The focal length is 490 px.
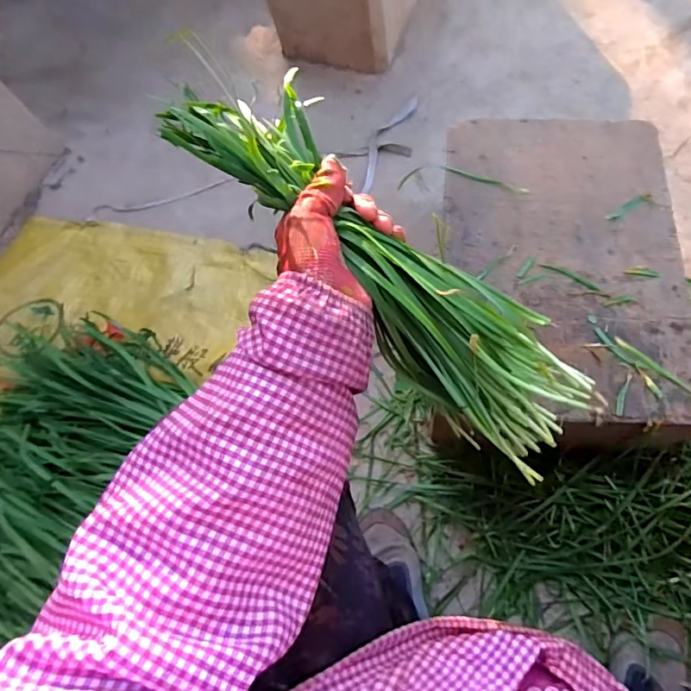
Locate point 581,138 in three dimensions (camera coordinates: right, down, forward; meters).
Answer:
(0.326, -0.284, 0.618)

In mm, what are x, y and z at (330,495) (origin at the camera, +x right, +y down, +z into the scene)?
(-7, 96, 337)

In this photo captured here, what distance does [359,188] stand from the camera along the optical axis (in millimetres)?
873

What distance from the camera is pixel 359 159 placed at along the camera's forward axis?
2.896ft

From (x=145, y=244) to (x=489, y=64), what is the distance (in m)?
0.766

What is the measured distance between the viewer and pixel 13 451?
750mm

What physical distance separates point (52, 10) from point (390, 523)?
1294 millimetres

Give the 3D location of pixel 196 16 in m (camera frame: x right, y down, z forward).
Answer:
(-0.342, -0.764, 1.113)

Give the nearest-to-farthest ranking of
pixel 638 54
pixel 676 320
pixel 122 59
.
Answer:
pixel 676 320
pixel 638 54
pixel 122 59

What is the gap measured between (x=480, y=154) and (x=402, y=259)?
37.5 cm

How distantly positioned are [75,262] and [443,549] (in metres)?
0.765

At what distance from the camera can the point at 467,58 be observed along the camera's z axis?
95.6cm

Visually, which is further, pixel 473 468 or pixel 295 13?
pixel 295 13

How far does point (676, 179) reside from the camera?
79.3 cm

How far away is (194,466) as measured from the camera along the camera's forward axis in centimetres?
30.2

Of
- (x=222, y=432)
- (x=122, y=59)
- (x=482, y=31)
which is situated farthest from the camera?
(x=122, y=59)

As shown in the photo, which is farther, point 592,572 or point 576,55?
point 576,55

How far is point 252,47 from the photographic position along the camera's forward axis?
103.7 centimetres

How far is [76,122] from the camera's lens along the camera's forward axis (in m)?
1.004

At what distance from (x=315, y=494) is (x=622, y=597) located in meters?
0.492

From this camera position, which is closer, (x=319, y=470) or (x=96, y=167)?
(x=319, y=470)

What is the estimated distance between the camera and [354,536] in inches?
15.32

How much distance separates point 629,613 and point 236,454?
0.554 m
